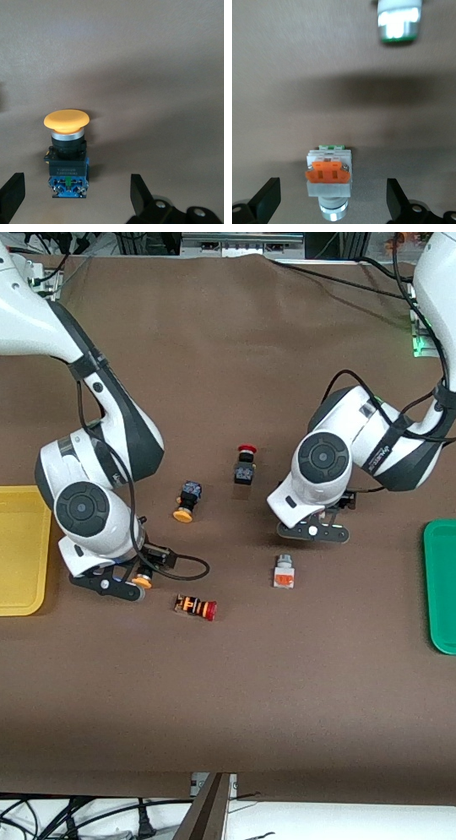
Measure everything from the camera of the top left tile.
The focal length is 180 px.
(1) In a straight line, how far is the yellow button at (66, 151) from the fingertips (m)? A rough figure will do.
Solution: roughly 0.03 m
